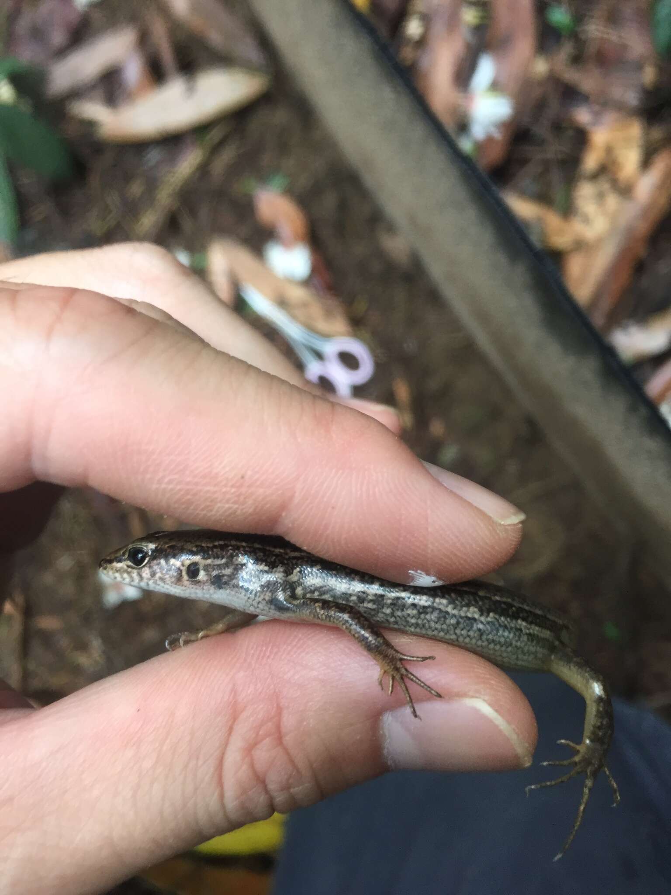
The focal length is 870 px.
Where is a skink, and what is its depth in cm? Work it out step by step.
Pixel: (368, 608)
Edge pixels: (115, 551), (608, 698)
Size in the image = sqrt((608 - 115)**2 + (698 - 551)**2) = 514 px
True size ~ 5.2 cm
Depth = focal length * true size / size in the image = 870 * 5.2 / 514 = 8.8 cm
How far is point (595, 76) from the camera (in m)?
0.112
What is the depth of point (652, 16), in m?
0.107
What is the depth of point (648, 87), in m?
0.109
